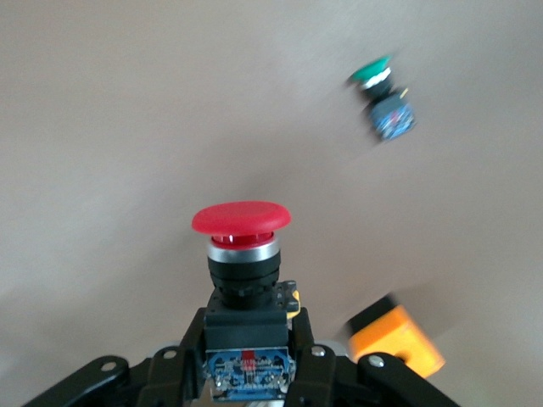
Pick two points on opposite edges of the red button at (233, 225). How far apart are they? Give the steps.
Physical size ≈ 3.6 cm
Edge pixels: (192, 225), (286, 225)
Size in the image = 286 - 192 = 94 px
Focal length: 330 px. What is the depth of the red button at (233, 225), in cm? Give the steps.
Depth = focal length · physical size / size in the image = 330 · 3.6 / 94 = 12.6 cm
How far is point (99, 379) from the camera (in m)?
0.101
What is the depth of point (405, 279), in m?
0.420
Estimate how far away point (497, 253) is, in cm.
40.5
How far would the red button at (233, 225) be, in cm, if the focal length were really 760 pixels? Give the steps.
Depth = focal length · physical size / size in the image = 760 · 3.6 / 94 = 29.1 cm
